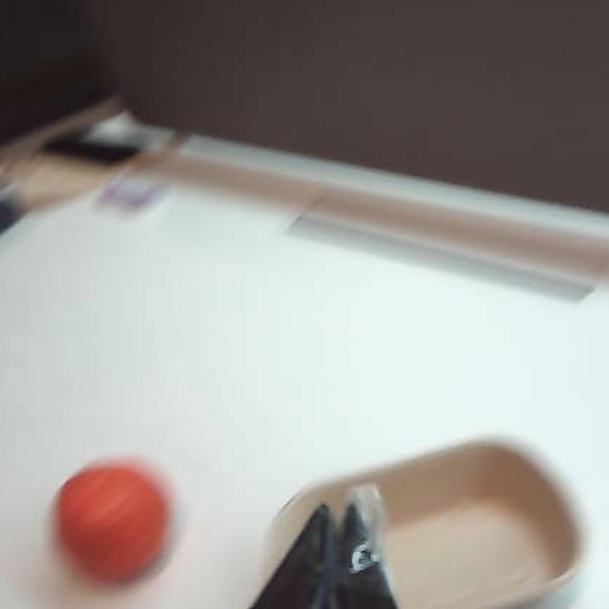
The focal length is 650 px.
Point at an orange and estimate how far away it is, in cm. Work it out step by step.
Position in the image: (110, 508)
Endpoints: (112, 463), (112, 579)
Span in the image = 579 - 463 = 116 px
Actual span ~ 7.0 cm
Depth = focal length * actual span / span in the image = 650 * 7.0 / 116 = 39.2 cm
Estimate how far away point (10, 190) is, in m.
0.83
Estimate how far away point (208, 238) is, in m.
0.80
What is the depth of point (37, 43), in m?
1.29
